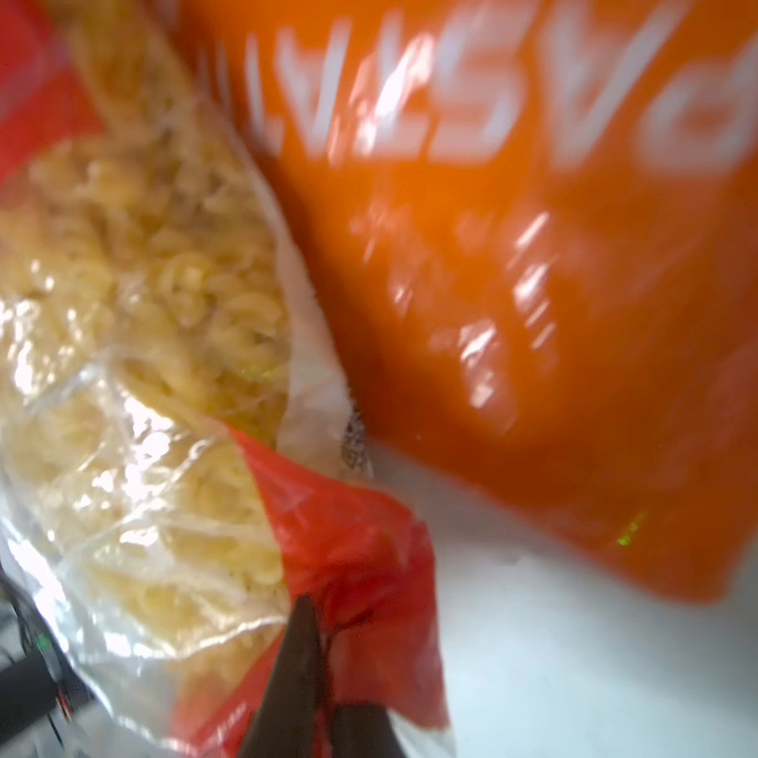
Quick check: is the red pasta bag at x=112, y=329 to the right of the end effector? No.
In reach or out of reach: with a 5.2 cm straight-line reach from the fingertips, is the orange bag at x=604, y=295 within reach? No.
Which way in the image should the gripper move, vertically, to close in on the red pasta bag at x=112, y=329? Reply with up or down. Up.
